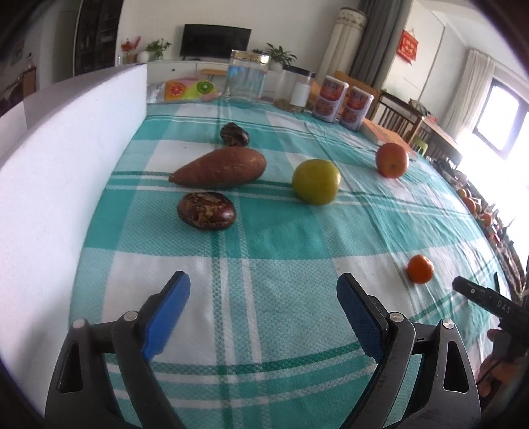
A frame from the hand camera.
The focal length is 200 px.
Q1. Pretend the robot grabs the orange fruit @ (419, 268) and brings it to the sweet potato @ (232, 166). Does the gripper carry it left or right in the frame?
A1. left

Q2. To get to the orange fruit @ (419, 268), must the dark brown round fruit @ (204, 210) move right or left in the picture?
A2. right

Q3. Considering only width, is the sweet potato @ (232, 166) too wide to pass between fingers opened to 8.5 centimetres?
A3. No.

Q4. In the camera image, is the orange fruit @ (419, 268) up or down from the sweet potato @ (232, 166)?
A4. down

